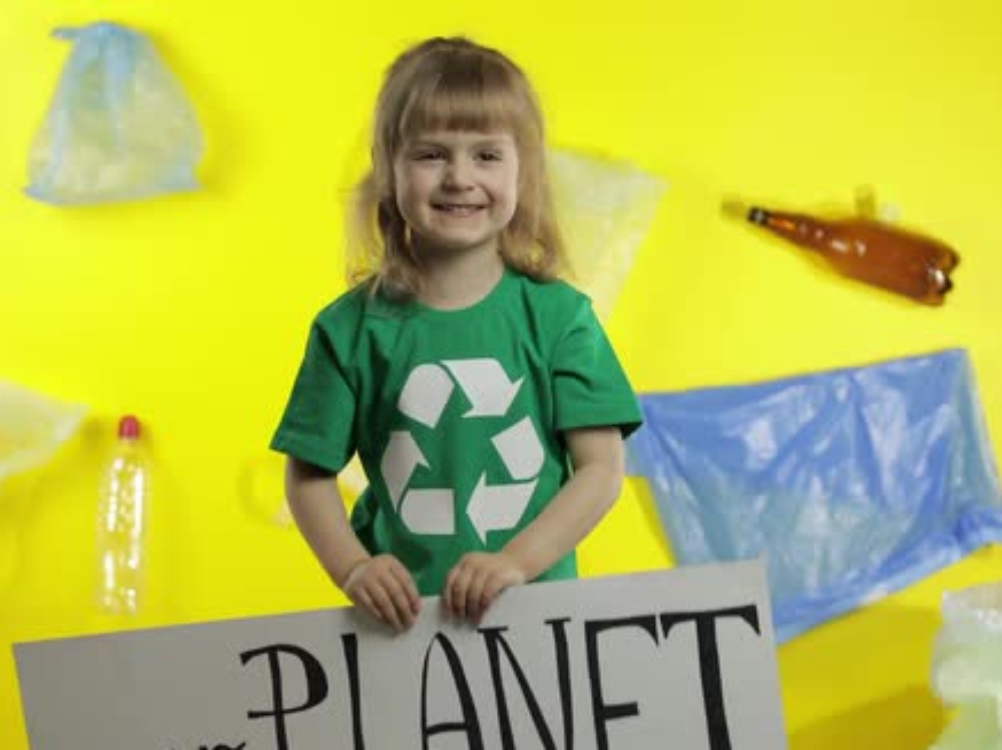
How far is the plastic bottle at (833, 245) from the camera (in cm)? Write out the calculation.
Opposite edges: (724, 204), (953, 283)
Actual span ~ 39.6 cm
Span in the image = sqrt((953 - 724)**2 + (283 - 204)**2) = 242 px
Focal length ~ 1580 px
Distance = focal length * actual span / span in the image = 1580 * 39.6 / 242 = 258.5 cm
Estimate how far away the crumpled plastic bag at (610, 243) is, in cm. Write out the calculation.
Opposite edges: (605, 157), (605, 320)
Actual span ~ 26.1 cm
Span in the image = 320 - 157 = 163 px
Distance = focal length * actual span / span in the image = 1580 * 26.1 / 163 = 253.0 cm
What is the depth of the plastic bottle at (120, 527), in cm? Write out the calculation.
Opposite edges: (129, 414), (119, 614)
Actual span ~ 31.3 cm
Span in the image = sqrt((129 - 119)**2 + (614 - 414)**2) = 200 px
Distance = focal length * actual span / span in the image = 1580 * 31.3 / 200 = 247.3 cm
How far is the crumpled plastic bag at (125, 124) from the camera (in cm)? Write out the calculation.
Opposite edges: (111, 22), (111, 202)
Actual span ~ 28.1 cm
Span in the image = 202 - 22 = 180 px
Distance = focal length * actual span / span in the image = 1580 * 28.1 / 180 = 246.7 cm
